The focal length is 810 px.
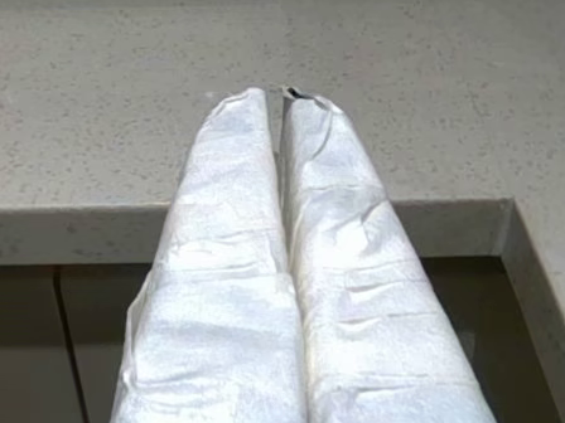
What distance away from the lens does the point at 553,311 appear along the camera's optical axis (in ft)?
1.172

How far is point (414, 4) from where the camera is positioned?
20.31 inches

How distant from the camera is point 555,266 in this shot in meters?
0.366

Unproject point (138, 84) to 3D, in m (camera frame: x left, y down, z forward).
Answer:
(0.082, -0.071, 0.448)

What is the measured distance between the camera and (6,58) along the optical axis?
46.3 centimetres

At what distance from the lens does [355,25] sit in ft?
1.634

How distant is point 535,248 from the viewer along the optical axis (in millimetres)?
372

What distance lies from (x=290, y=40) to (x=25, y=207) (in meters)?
0.193

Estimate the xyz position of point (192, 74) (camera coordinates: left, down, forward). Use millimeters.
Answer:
(52, -78, 457)

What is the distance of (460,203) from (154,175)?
14.6 cm

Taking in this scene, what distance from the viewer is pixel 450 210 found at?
0.393m

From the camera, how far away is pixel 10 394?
1.595 feet

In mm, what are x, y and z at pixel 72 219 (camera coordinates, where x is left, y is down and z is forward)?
(101, 4, 380)

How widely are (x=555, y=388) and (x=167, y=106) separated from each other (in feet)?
0.765

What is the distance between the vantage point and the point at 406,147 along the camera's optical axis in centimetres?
41.7

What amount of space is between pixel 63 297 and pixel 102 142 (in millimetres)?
84

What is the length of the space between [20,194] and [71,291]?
0.062m

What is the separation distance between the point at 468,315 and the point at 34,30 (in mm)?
304
